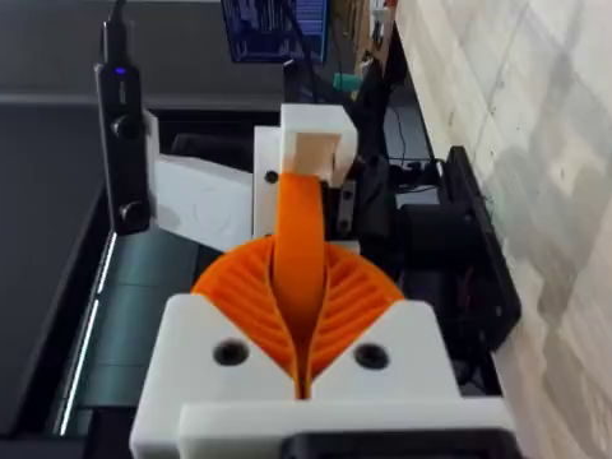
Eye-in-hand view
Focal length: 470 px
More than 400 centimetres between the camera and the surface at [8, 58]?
Nope
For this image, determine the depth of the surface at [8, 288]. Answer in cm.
187 centimetres
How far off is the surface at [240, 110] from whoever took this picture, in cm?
207 centimetres
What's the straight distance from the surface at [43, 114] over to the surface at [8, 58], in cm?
30 centimetres
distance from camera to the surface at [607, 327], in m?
0.23 metres
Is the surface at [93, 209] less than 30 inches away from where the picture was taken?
Nope
